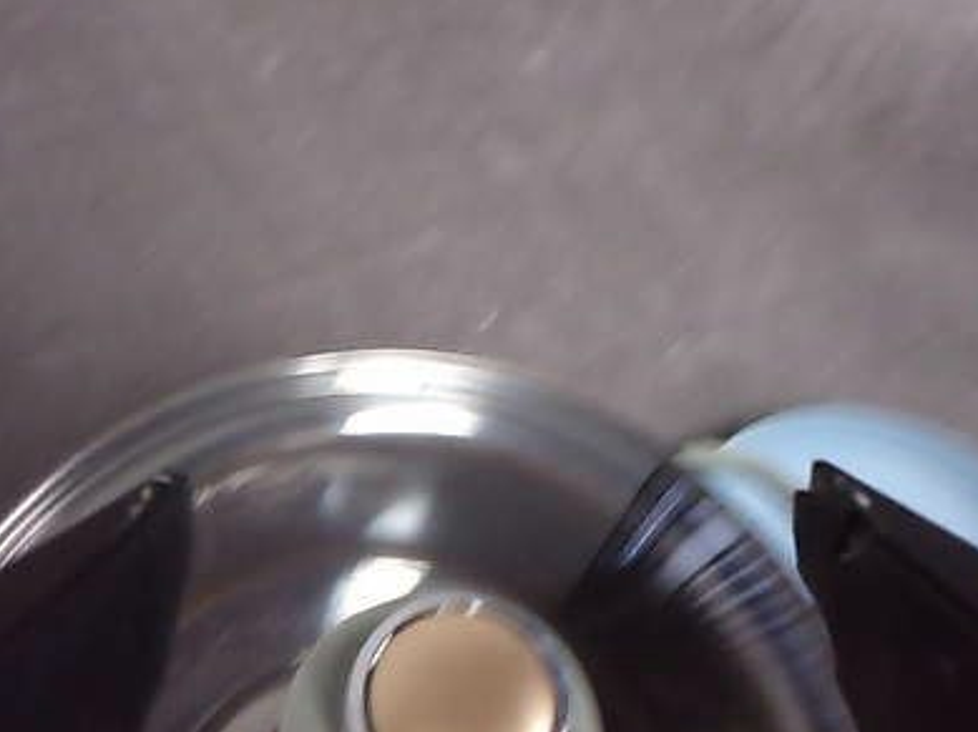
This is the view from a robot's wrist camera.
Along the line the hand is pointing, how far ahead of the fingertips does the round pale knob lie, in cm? 6.9 cm
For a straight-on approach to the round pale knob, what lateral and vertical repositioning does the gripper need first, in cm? 0.6 cm to the left / 9.0 cm down
